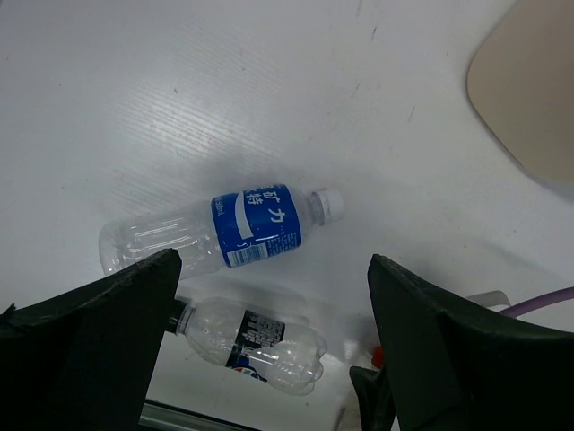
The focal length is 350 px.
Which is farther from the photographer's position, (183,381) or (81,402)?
(183,381)

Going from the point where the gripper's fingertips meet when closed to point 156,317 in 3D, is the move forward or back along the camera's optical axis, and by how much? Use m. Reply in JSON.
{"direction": "back", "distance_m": 0.024}

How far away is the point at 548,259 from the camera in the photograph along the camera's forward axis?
41.5 centimetres

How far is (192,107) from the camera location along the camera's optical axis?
31.9cm

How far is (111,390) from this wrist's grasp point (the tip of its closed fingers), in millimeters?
75

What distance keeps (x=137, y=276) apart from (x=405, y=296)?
0.083 meters

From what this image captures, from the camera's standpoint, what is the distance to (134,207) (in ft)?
1.072

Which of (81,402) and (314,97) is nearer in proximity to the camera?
(81,402)

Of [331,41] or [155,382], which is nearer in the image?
[331,41]

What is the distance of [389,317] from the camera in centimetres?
12.0

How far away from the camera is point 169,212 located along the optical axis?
1.089 ft

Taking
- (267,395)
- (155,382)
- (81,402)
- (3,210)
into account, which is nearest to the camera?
(81,402)

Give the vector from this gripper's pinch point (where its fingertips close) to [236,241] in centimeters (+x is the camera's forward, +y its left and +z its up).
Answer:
(13.6, 3.5, -0.2)

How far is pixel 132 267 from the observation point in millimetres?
120

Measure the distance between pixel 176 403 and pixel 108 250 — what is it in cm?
19.4

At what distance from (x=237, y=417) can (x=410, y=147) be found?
0.343m

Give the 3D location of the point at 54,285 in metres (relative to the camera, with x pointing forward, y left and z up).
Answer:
(0.327, 0.218, -0.062)

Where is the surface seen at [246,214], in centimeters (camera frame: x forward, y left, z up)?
(28.7, 3.3, 0.4)

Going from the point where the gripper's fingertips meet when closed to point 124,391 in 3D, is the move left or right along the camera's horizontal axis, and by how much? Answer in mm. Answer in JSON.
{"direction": "left", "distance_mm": 41}

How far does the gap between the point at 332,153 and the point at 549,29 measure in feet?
0.830

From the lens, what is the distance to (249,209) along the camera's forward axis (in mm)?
289

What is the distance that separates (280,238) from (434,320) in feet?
0.694

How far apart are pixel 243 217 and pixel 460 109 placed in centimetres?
25.3

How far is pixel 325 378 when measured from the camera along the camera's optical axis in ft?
1.289

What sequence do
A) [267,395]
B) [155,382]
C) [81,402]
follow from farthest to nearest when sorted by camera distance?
[267,395]
[155,382]
[81,402]

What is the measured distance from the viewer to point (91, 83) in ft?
0.992

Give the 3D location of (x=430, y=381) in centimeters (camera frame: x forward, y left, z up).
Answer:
(8.7, -3.6, -4.1)
